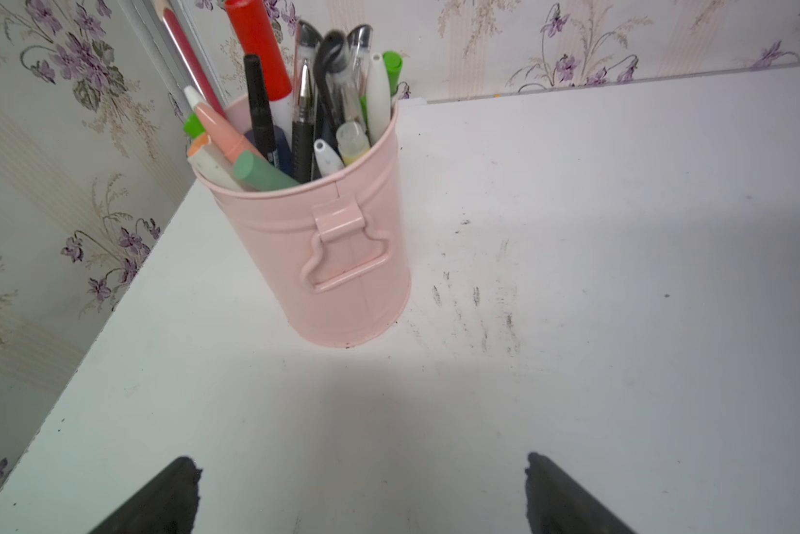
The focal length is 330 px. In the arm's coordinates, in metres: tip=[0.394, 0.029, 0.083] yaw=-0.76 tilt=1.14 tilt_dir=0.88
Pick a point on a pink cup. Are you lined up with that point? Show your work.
Pink cup: pixel (325, 252)
Spot straight below the gripper: (392, 507)
Gap right in the picture ≈ -0.016 m
Gap up in the picture ≈ 0.077 m
Picture right, in the arm's axes = (cos(yaw), sin(yaw)) = (cos(-0.76), sin(-0.76)) = (0.725, -0.689)
Picture up, in the arm's axes = (-sin(yaw), cos(yaw)) = (0.689, 0.725)
Move = gap right * picture right + gap up * picture up = -0.016 * (0.725, -0.689) + 0.077 * (0.689, 0.725) = (0.041, 0.067) m
Goal = tip + move = (0.394, 0.029) + (0.041, 0.067) = (0.435, 0.096) m
Distance to move = sqrt(0.041^2 + 0.067^2) = 0.079 m
Lined up (within 0.02 m)? 0.079 >= 0.02, so no
